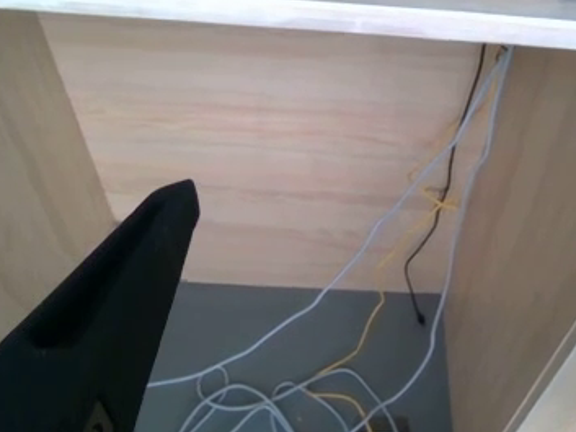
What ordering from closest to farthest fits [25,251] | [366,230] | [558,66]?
[558,66], [25,251], [366,230]

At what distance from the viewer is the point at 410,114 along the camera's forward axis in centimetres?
95.2

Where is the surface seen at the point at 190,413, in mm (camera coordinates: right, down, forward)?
(-194, 404, 1166)

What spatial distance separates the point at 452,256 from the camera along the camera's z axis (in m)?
1.161

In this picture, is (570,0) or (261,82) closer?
(570,0)

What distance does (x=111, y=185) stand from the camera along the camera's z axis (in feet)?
3.883

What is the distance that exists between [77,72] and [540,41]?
34.30 inches

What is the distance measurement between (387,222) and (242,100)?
15.59 inches

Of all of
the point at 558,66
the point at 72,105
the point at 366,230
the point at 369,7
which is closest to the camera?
the point at 369,7

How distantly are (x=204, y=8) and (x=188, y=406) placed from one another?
3.321 ft

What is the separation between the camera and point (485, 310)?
34.75 inches

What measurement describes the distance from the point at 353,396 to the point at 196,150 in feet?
1.958

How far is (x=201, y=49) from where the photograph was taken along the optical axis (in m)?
0.928

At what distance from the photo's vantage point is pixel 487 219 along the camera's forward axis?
0.913 metres

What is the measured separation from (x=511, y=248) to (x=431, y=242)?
39.7 cm

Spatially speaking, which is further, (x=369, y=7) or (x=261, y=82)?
(x=261, y=82)

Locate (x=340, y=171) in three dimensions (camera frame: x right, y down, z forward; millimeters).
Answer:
(106, -86, 1068)

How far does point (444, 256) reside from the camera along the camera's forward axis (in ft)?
3.913

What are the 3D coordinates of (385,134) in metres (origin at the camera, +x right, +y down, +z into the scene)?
(0.182, -0.150, 0.990)

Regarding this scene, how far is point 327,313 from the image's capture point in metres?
1.283

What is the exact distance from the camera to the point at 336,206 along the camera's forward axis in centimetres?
113.7

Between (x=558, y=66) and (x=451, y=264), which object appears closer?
(x=558, y=66)

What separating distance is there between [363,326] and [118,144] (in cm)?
64.5
